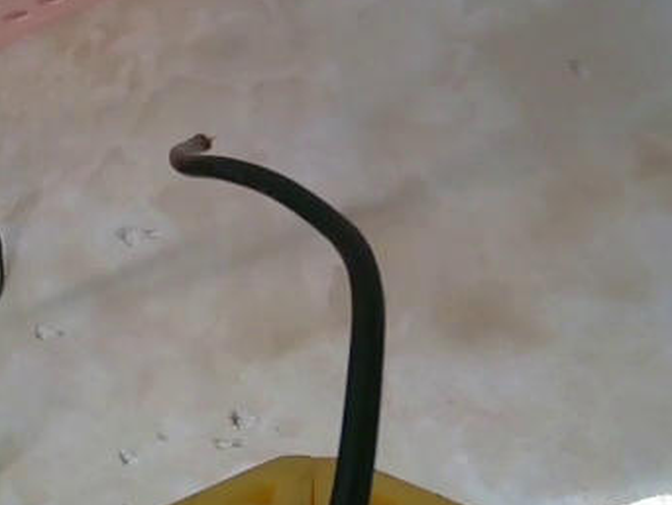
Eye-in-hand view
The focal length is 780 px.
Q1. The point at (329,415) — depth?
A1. 24.8 cm.

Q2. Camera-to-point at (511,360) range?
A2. 23.0 cm.

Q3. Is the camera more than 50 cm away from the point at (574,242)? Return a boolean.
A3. False

